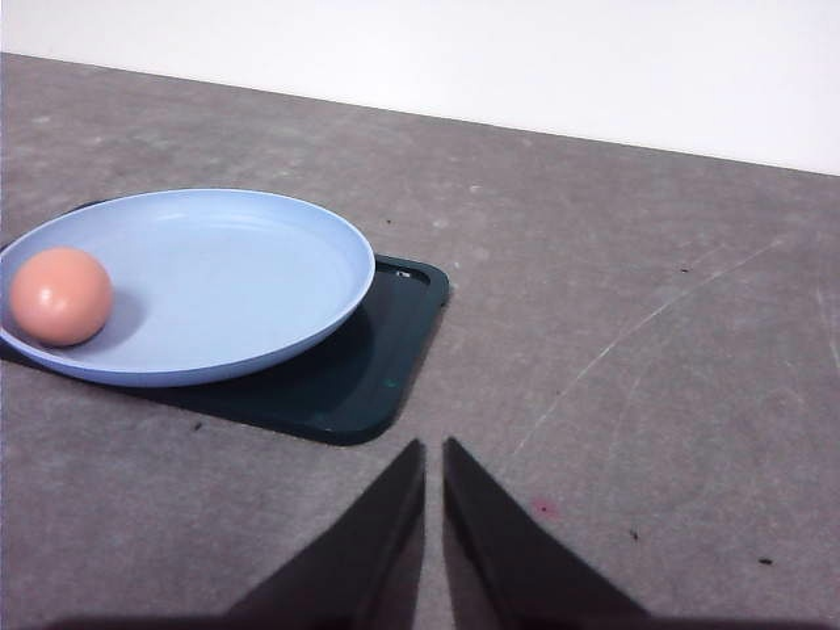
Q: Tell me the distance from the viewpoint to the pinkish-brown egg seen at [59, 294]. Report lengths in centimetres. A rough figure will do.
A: Roughly 27 centimetres
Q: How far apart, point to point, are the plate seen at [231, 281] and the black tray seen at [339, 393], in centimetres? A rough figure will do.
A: Roughly 12 centimetres
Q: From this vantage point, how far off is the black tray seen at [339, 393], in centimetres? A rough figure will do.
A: Roughly 29 centimetres
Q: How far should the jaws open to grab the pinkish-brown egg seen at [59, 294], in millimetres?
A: Roughly 46 millimetres
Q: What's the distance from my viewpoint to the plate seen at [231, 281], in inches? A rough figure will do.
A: Roughly 14 inches
